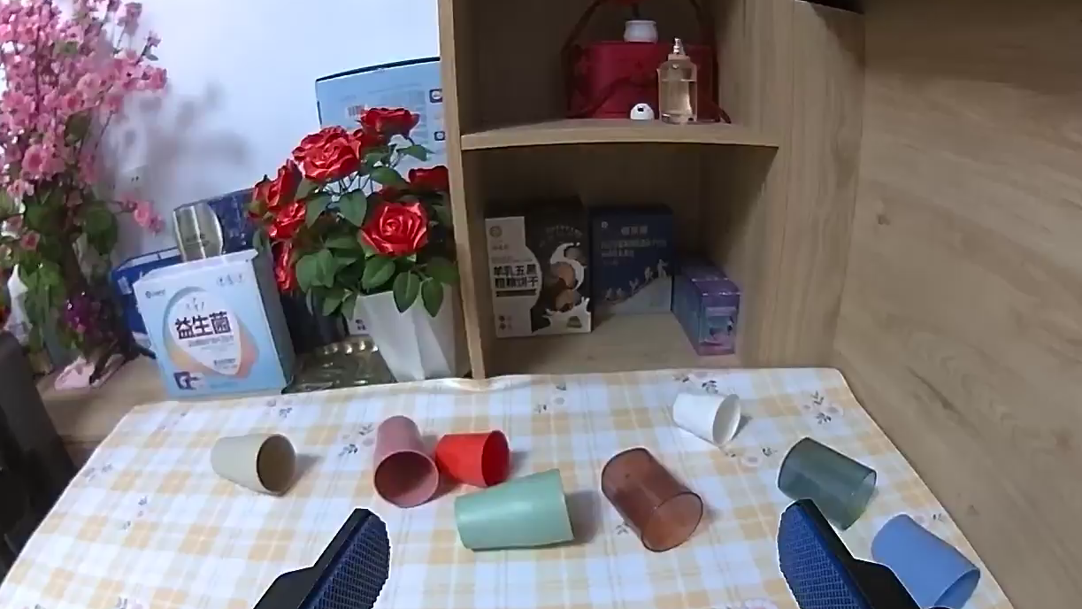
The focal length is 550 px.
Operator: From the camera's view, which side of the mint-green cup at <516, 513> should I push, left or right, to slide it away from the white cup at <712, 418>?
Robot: Right
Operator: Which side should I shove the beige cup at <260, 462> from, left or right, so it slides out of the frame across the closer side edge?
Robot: Right
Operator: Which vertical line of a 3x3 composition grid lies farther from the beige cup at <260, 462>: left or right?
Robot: Right
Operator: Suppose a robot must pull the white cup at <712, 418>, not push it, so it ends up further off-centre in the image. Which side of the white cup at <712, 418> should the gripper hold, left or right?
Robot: Right
